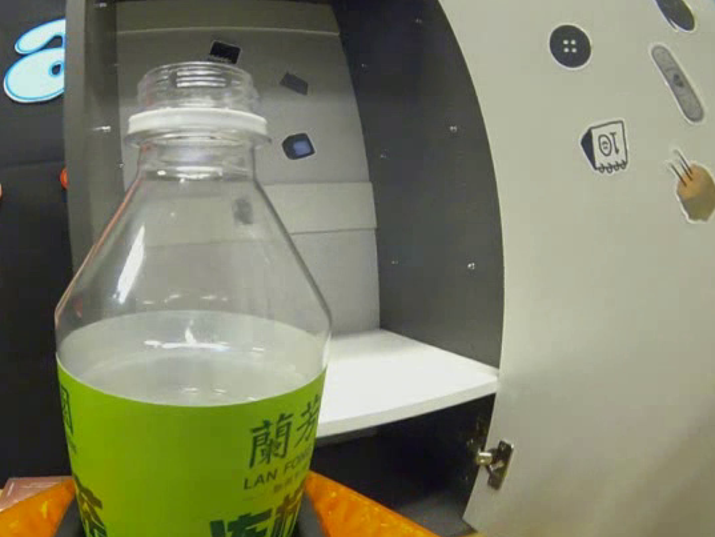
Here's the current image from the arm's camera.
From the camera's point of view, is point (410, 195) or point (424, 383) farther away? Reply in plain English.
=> Measured from the camera, the farther of point (424, 383) and point (410, 195) is point (410, 195).
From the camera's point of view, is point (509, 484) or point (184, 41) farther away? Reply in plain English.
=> Measured from the camera, the farther of point (184, 41) and point (509, 484) is point (184, 41).
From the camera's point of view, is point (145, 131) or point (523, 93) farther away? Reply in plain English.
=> Measured from the camera, the farther of point (523, 93) and point (145, 131) is point (523, 93).
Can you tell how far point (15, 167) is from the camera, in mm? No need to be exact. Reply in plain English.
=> The distance from the camera to point (15, 167) is 510 millimeters.
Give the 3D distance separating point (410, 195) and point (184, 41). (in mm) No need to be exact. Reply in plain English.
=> A string stretched from point (410, 195) to point (184, 41) would measure 422 millimeters.
